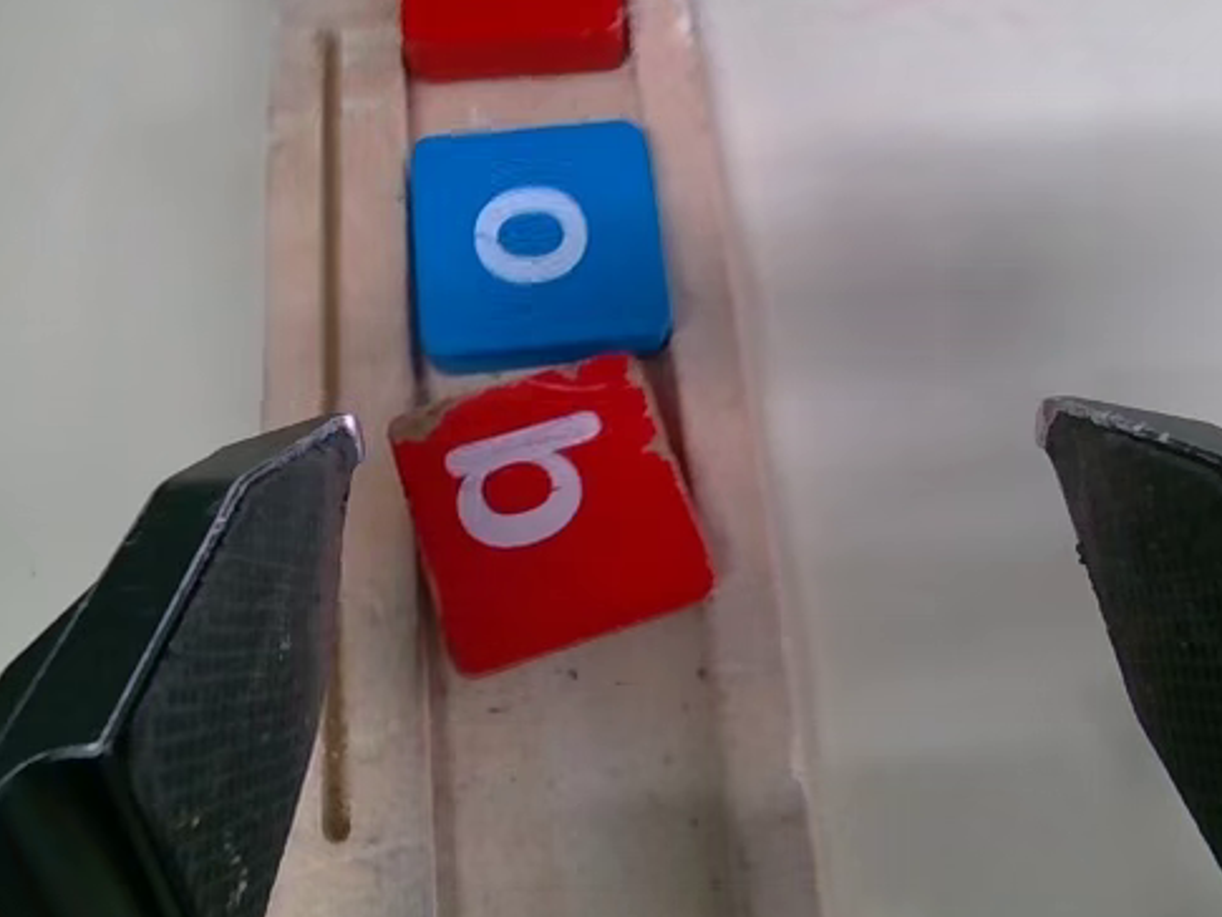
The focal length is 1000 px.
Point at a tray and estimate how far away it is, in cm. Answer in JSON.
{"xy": [752, 789], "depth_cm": 11.5}
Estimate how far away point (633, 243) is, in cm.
13.0
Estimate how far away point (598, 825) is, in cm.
11.4
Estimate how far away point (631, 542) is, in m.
0.116
